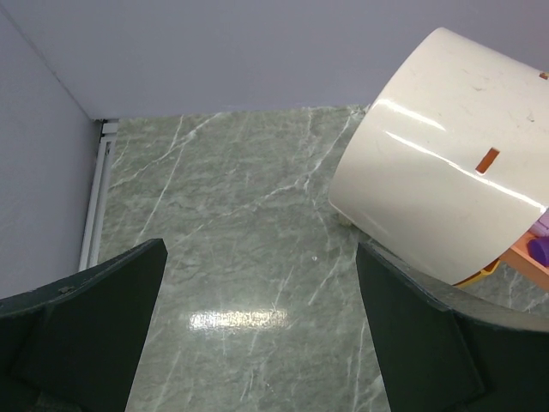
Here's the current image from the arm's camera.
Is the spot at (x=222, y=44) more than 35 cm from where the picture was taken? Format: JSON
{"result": true}
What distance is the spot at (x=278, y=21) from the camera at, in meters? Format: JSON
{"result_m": 0.452}
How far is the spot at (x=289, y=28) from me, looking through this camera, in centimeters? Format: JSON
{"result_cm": 46.2}
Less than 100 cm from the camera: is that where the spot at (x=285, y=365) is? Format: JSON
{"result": true}
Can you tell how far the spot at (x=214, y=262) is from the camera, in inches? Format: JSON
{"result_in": 19.5}
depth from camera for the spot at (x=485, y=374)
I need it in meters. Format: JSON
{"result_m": 0.061}
